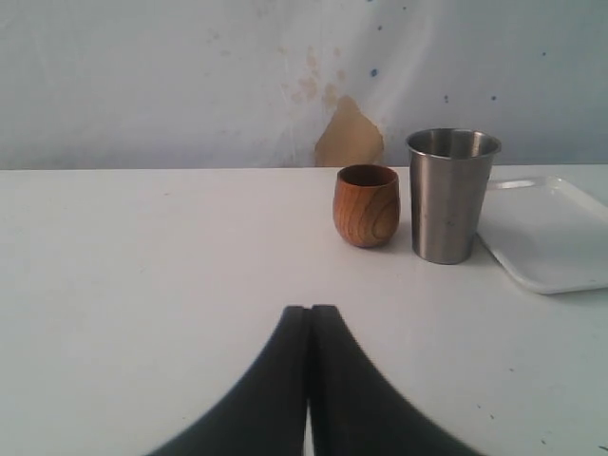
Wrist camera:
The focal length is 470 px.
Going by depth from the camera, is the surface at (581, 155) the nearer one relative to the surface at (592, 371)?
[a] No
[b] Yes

a

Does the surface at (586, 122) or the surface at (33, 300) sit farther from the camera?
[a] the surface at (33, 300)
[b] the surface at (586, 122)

b

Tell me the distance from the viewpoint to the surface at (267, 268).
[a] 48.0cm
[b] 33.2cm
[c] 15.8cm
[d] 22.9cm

a

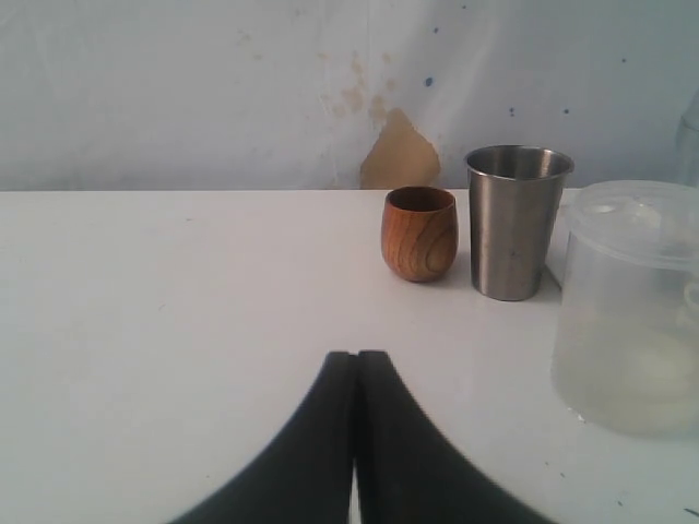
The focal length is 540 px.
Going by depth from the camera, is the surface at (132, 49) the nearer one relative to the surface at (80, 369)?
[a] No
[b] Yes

a

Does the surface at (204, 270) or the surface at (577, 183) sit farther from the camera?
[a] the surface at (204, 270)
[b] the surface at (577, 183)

b

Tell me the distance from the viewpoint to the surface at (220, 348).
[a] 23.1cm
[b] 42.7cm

b

